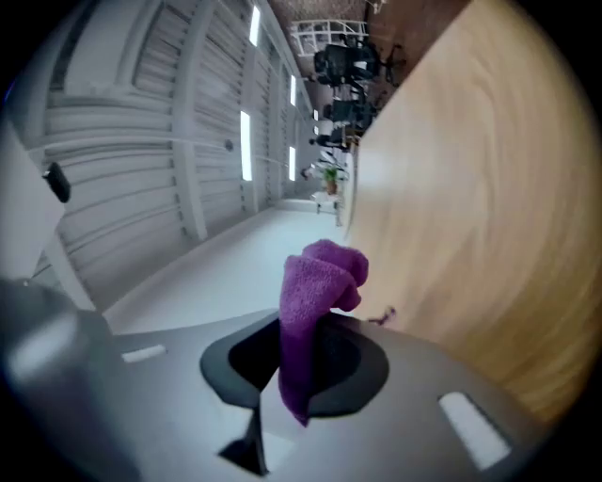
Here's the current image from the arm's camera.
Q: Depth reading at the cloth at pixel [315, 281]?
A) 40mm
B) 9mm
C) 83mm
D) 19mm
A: C
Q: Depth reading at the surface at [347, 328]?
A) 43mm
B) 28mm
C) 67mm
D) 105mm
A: C
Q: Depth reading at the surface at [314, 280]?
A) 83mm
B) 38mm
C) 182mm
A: A
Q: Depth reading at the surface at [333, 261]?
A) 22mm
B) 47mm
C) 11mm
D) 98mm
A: D
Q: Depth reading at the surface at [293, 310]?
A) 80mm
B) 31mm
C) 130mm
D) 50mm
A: A
